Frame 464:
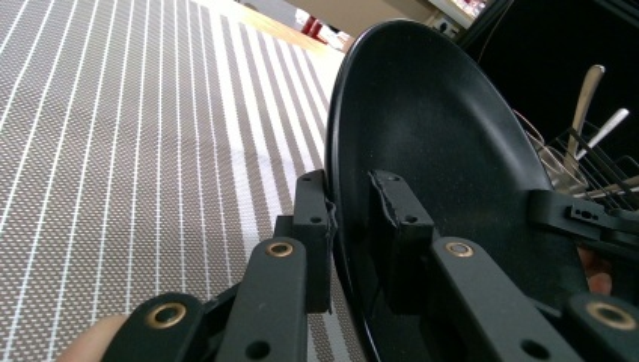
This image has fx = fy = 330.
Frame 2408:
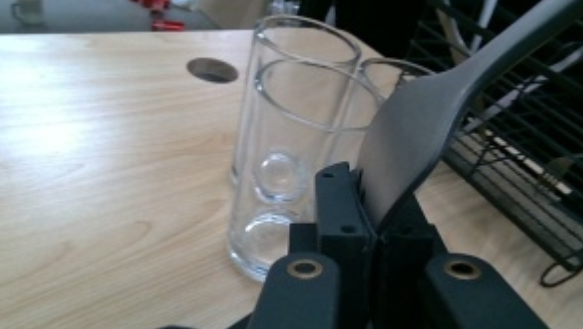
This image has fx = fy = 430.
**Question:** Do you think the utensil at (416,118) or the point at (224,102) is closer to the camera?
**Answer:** the utensil at (416,118)

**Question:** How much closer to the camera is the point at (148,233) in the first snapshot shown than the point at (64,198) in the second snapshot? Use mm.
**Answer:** 81 mm

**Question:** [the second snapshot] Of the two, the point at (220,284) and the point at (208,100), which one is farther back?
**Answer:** the point at (208,100)

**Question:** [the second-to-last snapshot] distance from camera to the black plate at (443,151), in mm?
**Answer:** ~199 mm

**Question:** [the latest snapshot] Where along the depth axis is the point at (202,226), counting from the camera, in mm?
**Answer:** ~266 mm

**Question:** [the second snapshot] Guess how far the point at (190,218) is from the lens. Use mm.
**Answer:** ~269 mm

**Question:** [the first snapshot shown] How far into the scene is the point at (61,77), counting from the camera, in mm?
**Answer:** ~208 mm

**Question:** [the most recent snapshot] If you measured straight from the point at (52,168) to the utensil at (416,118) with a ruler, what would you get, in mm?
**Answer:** ~254 mm

